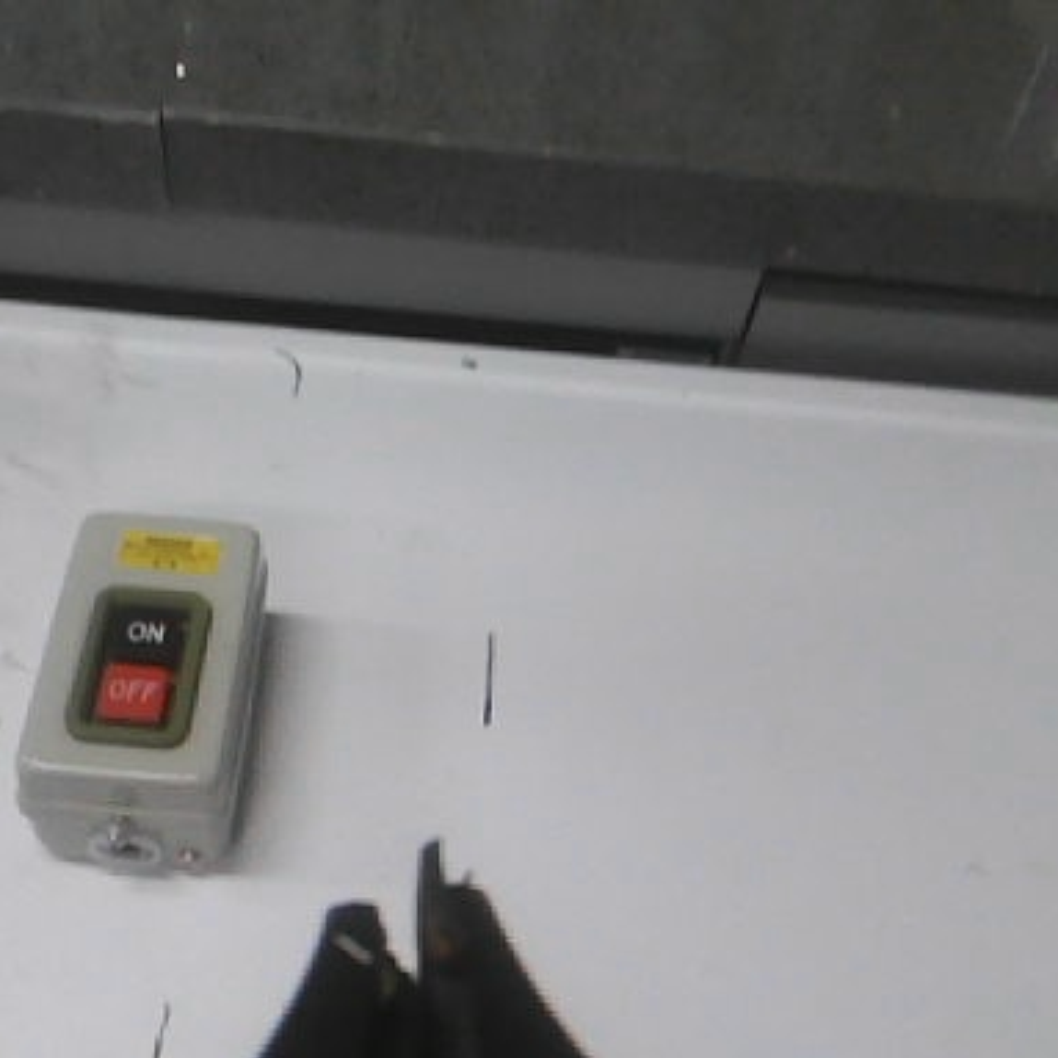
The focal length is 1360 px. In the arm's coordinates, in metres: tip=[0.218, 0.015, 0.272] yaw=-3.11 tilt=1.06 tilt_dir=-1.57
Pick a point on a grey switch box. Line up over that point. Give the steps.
Grey switch box: at (139, 716)
Spot straight below the gripper: below the picture
Gap right in the picture ≈ -0.066 m
Gap up in the picture ≈ 0.167 m
Picture right, in the arm's axes = (cos(yaw), sin(yaw)) = (cos(-3.11), sin(-3.11)) = (-1.000, -0.032)
Picture up, in the arm's axes = (-sin(yaw), cos(yaw)) = (0.032, -1.000)
Move = gap right * picture right + gap up * picture up = -0.066 * (-1.000, -0.032) + 0.167 * (0.032, -1.000) = (0.071, -0.165) m
Goal = tip + move = (0.218, 0.015) + (0.071, -0.165) = (0.289, -0.150) m
Length of the move = sqrt(0.071^2 + (-0.165)^2) = 0.180 m
Lined up to begin with (within 0.02 m)? 0.180 >= 0.02, so no
